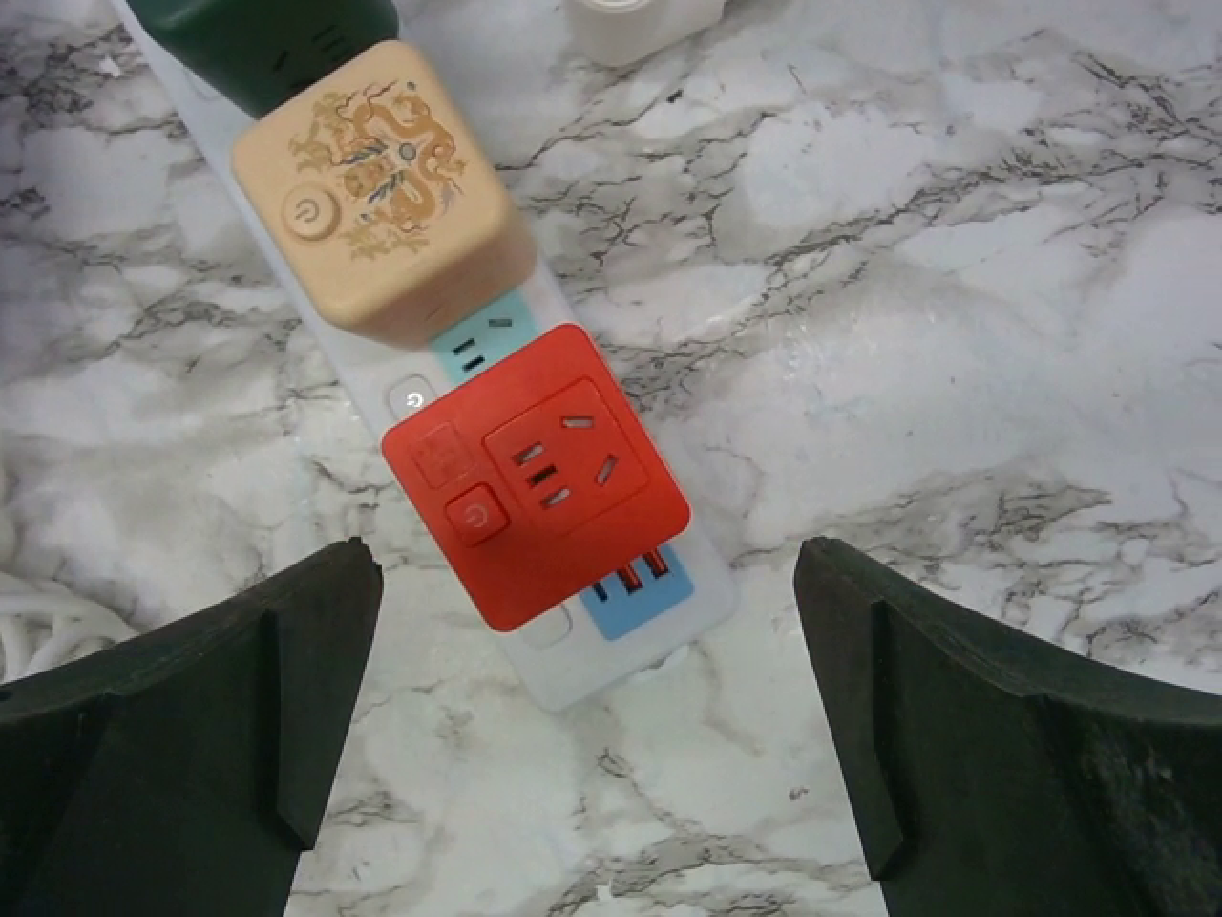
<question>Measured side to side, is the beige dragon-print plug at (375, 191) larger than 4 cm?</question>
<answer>Yes</answer>
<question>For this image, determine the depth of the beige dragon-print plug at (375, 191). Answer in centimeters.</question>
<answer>The beige dragon-print plug at (375, 191) sits about 18.2 cm away.</answer>
